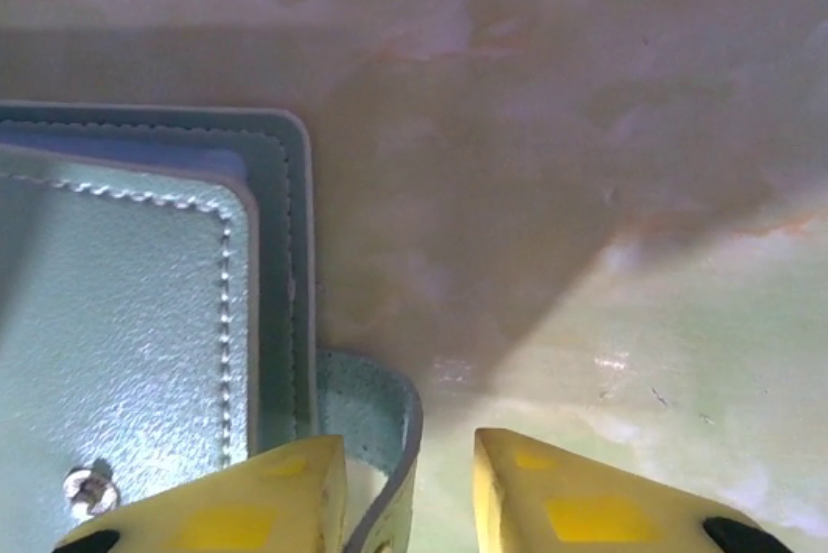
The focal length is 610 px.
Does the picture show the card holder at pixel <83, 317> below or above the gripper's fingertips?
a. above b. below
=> a. above
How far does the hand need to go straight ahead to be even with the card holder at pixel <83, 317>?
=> 0.9cm.
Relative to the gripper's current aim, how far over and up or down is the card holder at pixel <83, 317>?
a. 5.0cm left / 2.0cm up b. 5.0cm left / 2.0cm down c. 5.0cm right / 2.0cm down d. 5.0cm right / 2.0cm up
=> a. 5.0cm left / 2.0cm up
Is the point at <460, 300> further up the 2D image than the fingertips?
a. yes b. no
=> a. yes
